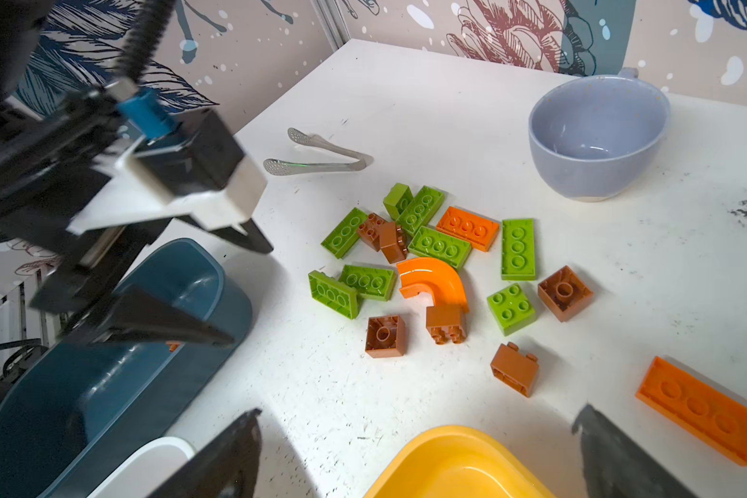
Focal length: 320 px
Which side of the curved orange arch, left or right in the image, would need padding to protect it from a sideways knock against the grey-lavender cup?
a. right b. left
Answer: a
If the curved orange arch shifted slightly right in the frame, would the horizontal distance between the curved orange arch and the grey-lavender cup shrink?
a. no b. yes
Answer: b
